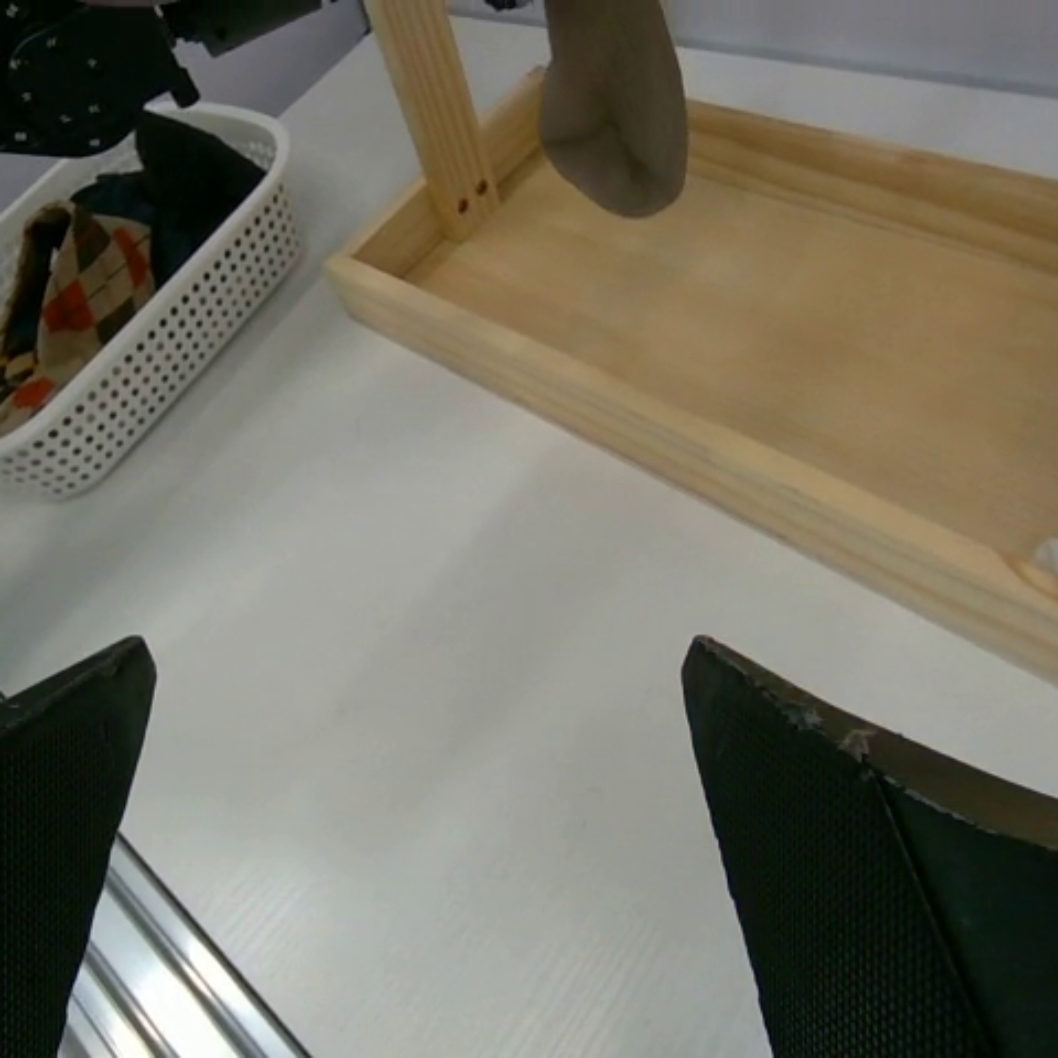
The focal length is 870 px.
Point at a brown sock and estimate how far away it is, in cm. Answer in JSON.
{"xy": [616, 98], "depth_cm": 35.4}
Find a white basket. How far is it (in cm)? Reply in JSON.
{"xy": [62, 452], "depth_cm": 57.0}
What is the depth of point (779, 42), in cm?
67.3
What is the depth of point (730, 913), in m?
0.359
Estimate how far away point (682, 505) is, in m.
0.470
